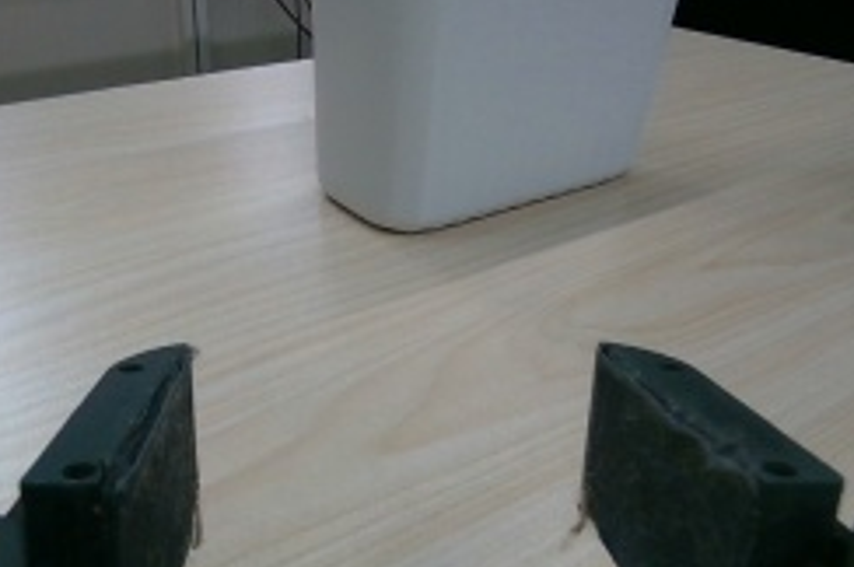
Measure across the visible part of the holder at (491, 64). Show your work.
Real size ≈ 14.2 cm
Edges: (316, 78), (656, 78)
Apparent size = 656 - 316 = 340 px
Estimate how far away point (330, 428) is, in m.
0.200
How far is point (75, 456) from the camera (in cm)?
7.3
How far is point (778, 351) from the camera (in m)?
0.234
